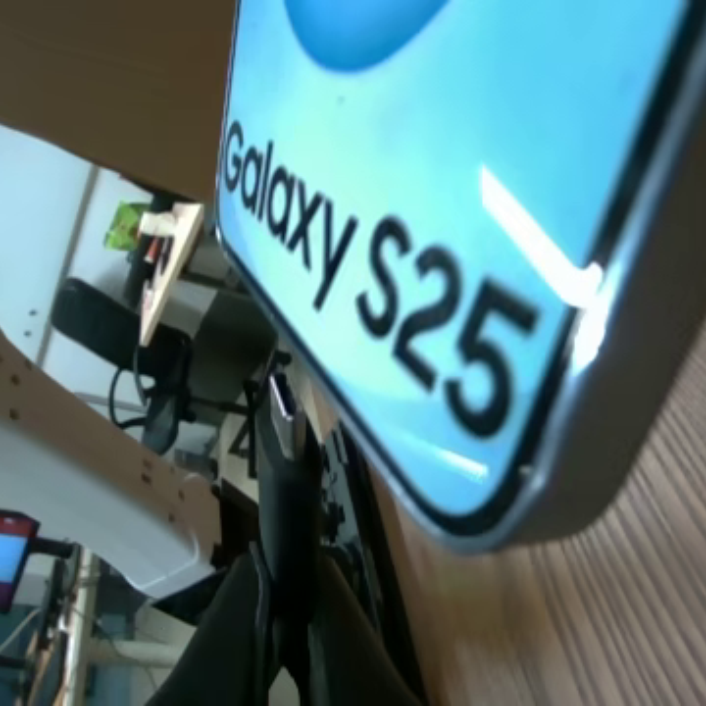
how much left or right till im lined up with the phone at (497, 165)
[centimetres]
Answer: Right: 1.2 centimetres
